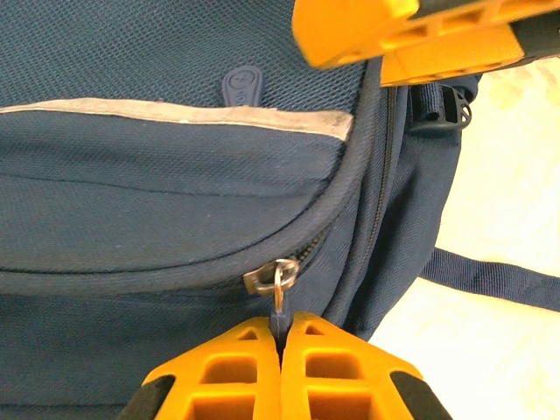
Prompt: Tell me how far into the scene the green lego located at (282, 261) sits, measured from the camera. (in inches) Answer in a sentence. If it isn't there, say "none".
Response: none

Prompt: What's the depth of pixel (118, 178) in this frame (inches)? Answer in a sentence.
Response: Pixel (118, 178) has a depth from the camera of 3.8 inches.

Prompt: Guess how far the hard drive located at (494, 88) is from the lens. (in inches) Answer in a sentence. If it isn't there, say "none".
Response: none

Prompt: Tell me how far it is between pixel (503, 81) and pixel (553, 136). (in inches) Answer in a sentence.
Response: The straight-line distance between pixel (503, 81) and pixel (553, 136) is 2.3 inches.

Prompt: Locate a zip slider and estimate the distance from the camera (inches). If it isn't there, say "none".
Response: (267, 280), 3.3 inches

